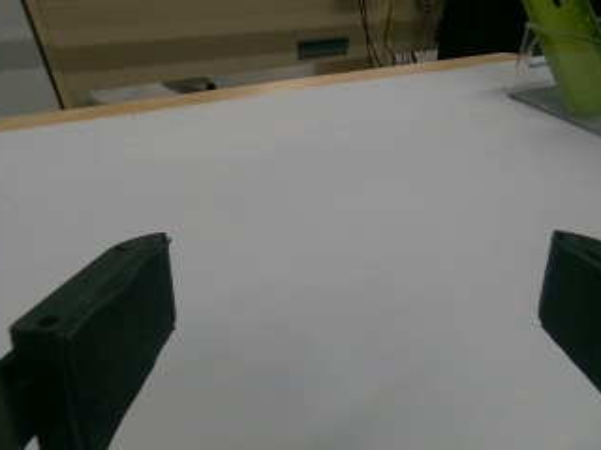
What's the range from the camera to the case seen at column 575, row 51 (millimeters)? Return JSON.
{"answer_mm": 359}
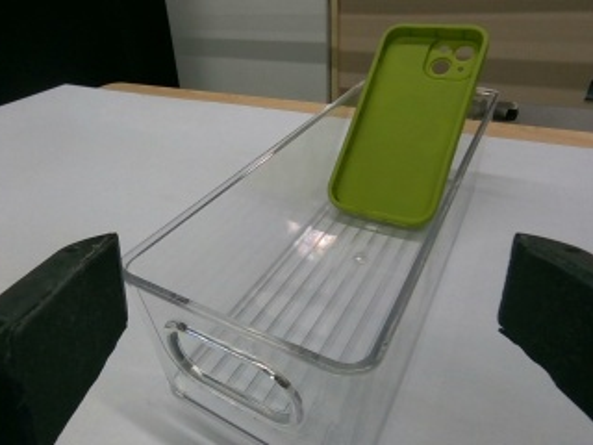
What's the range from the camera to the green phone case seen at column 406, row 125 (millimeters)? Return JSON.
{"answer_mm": 293}
